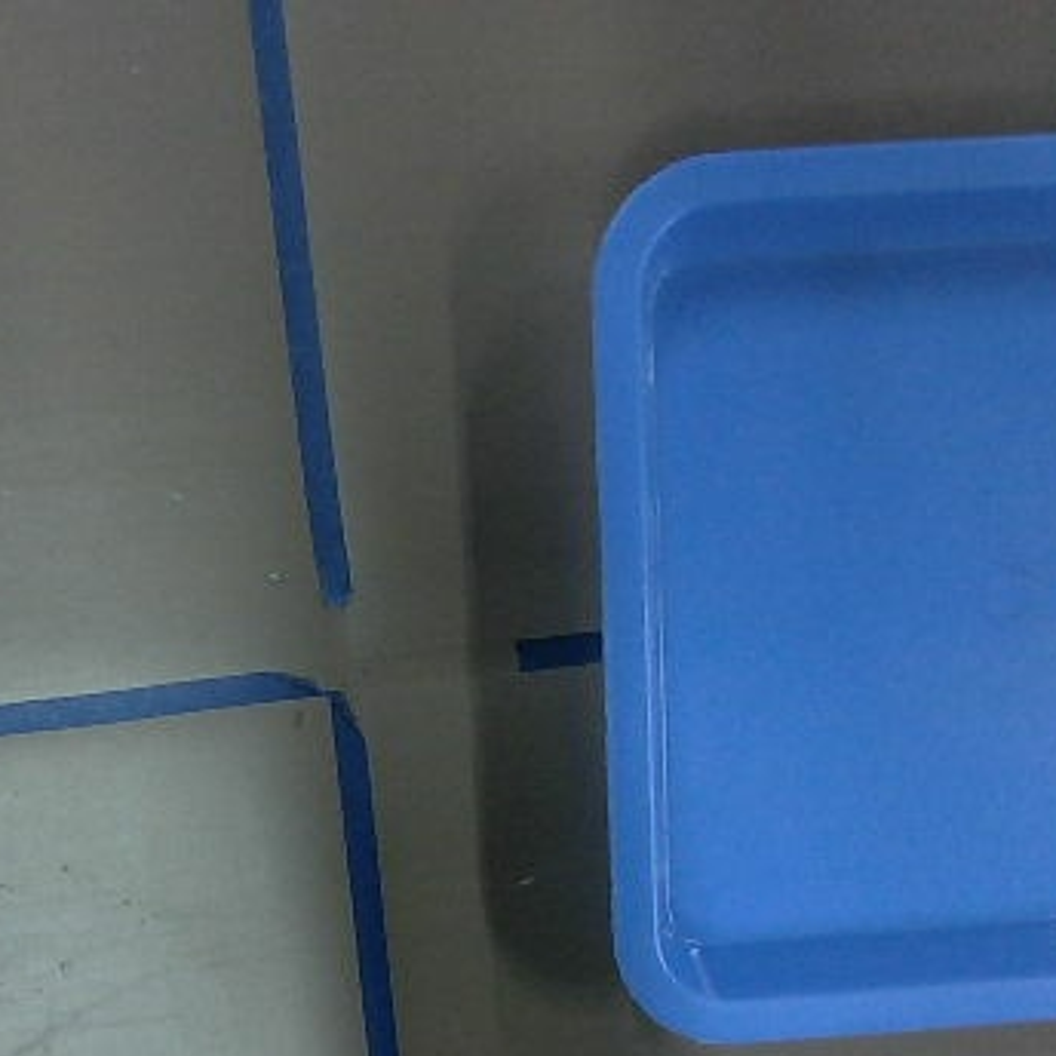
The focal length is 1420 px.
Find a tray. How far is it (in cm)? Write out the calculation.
Position in the image: (950, 400)
Opposite edges: (941, 143), (969, 1023)
Span in the image = sqrt((969 - 941)^2 + (1023 - 143)^2) = 880 px
Real span ≈ 26.5 cm
Distance = focal length * real span / span in the image = 1420 * 26.5 / 880 = 42.8 cm
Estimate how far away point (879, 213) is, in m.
0.418
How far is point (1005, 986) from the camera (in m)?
0.449
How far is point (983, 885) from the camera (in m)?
0.474
